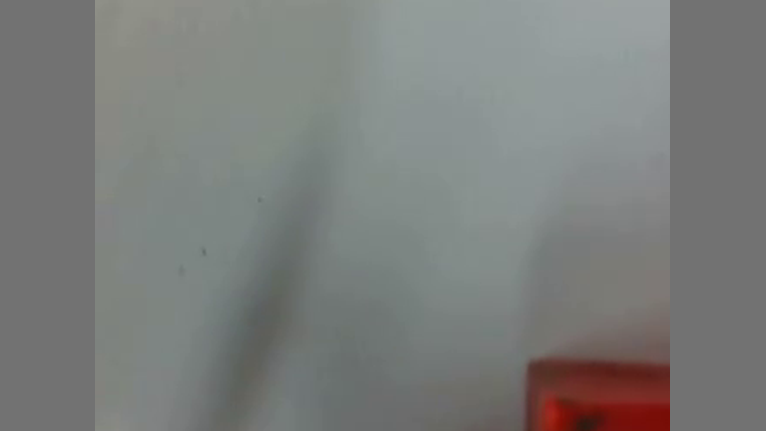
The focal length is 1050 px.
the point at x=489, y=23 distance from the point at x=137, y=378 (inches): 2.7
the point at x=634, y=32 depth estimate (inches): 5.6
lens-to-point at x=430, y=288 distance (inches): 5.6
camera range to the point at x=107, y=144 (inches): 5.8
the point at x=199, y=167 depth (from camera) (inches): 5.8
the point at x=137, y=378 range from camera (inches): 5.7
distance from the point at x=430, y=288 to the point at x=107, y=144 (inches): 1.9
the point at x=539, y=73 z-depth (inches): 5.6
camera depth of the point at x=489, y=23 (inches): 5.7
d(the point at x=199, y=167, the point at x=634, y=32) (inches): 2.4
